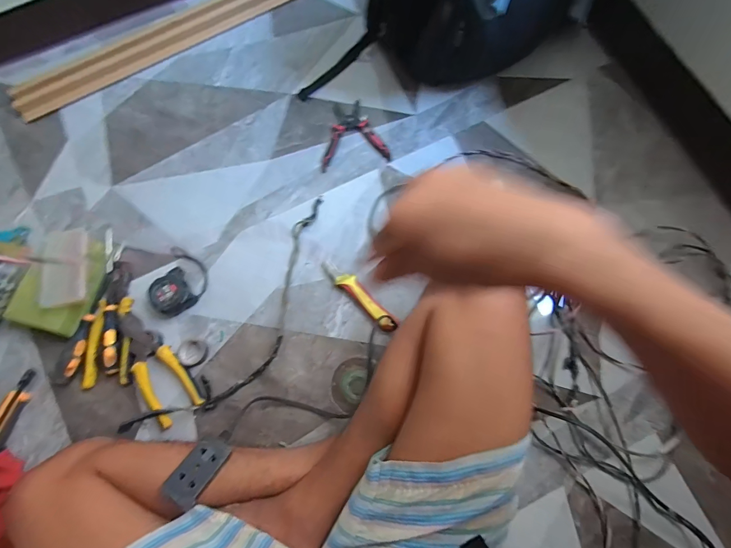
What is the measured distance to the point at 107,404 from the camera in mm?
560

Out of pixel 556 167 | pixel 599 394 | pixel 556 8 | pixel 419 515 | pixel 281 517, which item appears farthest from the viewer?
pixel 556 167

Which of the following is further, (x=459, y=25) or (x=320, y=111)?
(x=320, y=111)

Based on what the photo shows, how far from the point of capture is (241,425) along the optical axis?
556 mm

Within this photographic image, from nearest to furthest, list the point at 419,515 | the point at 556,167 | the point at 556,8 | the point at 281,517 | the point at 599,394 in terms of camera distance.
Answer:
the point at 419,515 < the point at 281,517 < the point at 599,394 < the point at 556,8 < the point at 556,167

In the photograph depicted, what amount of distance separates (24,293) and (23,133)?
41.0 centimetres

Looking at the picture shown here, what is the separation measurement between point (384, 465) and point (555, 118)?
0.747 m

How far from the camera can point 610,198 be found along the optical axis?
2.068ft

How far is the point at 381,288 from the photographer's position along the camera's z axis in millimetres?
602

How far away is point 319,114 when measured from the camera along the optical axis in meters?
0.722

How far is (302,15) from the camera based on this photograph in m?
0.809

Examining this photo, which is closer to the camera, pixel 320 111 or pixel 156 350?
pixel 156 350

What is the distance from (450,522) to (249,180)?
637 millimetres

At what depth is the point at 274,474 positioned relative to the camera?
1.529 feet

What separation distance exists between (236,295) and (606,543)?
669mm

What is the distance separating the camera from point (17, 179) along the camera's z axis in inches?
27.72

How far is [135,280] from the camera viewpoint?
0.631 metres

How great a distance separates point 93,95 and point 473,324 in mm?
944

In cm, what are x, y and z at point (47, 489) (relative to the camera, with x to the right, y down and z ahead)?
(-38.1, 25.7, 41.4)

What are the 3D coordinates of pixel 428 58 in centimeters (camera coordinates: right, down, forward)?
(12.2, -42.1, 67.4)

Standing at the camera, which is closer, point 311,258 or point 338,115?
point 311,258

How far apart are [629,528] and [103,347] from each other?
835mm

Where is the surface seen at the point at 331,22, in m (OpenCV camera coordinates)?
(-0.080, -0.587, 0.805)
